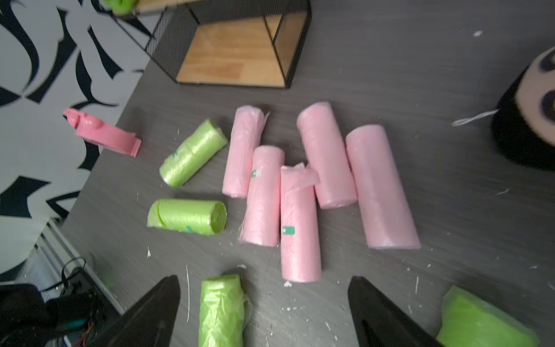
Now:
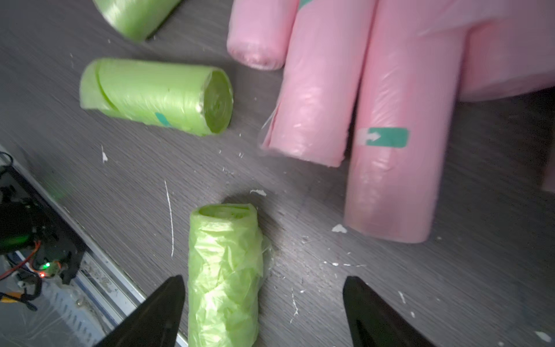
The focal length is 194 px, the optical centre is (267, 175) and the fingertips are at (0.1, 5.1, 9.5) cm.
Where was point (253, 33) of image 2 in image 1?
[233, 187]
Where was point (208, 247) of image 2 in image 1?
[211, 299]
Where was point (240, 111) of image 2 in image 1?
[230, 219]
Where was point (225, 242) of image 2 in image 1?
[220, 295]
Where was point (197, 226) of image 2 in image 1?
[205, 287]
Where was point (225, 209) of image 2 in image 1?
[222, 278]
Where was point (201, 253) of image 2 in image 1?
[206, 303]
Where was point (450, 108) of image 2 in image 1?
[314, 214]
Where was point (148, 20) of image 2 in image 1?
[184, 178]
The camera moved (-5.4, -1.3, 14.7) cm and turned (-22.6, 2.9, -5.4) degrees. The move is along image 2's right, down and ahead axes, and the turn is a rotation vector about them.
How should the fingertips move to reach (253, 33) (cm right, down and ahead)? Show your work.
In image 1: (233, 187)
Lens distortion: small, but non-square pixels can throw off triangulation
Estimated depth ~ 13.1 cm
Right of the camera ~ -0.9 cm
Down from the camera ~ -8.9 cm
Offset = (right, down, depth) - fingertips = (-0.9, -8.9, 13.1) - (0.1, 5.1, 9.5) = (-1.0, -14.0, 3.6) cm
If I closed now, would that point be between the fingertips? no
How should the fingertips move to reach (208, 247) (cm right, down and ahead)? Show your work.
In image 1: (211, 299)
Lens distortion: small, but non-square pixels can throw off triangulation
Estimated depth ~ 14.2 cm
Right of the camera ~ -4.3 cm
Down from the camera ~ 5.0 cm
Offset = (right, down, depth) - fingertips = (-4.3, 5.0, 14.2) - (0.1, 5.1, 9.5) = (-4.4, -0.1, 4.7) cm
If I closed now, would that point be between the fingertips? no
